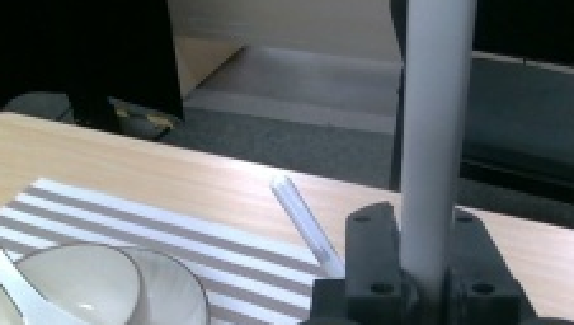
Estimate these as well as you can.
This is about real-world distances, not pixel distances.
[request] Judging from the image, how far is pixel (166, 224) from pixel (356, 128)?
[reply] 137.6 cm
[request] Which lies at a shorter distance from the camera: pixel (6, 290) or pixel (237, 143)?
[reply] Pixel (6, 290)
[request] What distance is pixel (521, 232) from the camera at?
[reply] 46.0 cm
[request] depth of pixel (356, 128)
[reply] 184.6 cm
[request] distance camera pixel (204, 123)
[reply] 198.4 cm
[request] What's the depth to pixel (166, 224)?
[reply] 52.5 cm
[request] depth from camera for pixel (562, 26)
[reply] 76.0 cm
